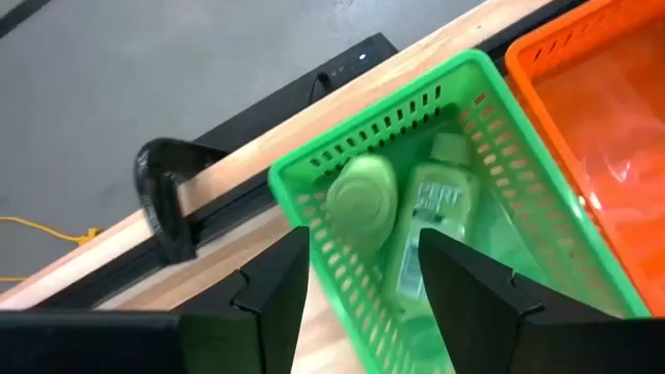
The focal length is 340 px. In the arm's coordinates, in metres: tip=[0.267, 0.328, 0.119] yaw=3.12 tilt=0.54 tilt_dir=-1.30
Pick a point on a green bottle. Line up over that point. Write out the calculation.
Green bottle: pixel (442, 187)
Where the gripper would land: (379, 248)
Gap right in the picture ≈ 0.034 m
Gap up in the picture ≈ 0.031 m
Picture right, in the arm's axes = (cos(yaw), sin(yaw)) = (cos(3.12), sin(3.12)) = (-1.000, 0.022)
Picture up, in the arm's axes = (-sin(yaw), cos(yaw)) = (-0.022, -1.000)
Move = gap right × picture right + gap up × picture up = 0.034 × (-1.000, 0.022) + 0.031 × (-0.022, -1.000) = (-0.035, -0.030) m
Goal = tip + move = (0.267, 0.328) + (-0.035, -0.030) = (0.232, 0.298) m
Length of the move = √((-0.035)² + (-0.030)²) = 0.046 m
Already lined up (within 0.02 m)? 0.046 ≥ 0.02, so no
